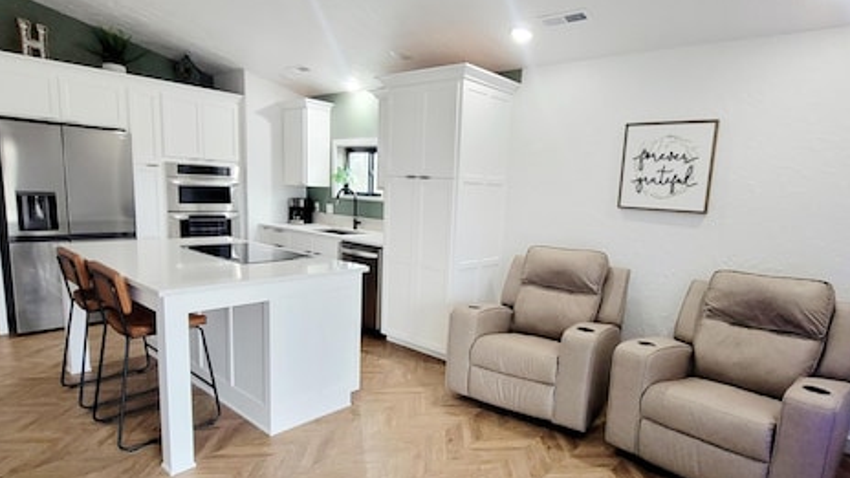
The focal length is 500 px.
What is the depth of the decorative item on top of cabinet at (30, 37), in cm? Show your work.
Opposite edges: (29, 20), (30, 56)
True span ≈ 30.3 cm
Span in the image = √((30 - 29)² + (56 - 20)²) = 36 px
Distance = focal length × true span / span in the image = 500 × 30.3 / 36 = 420.8 cm
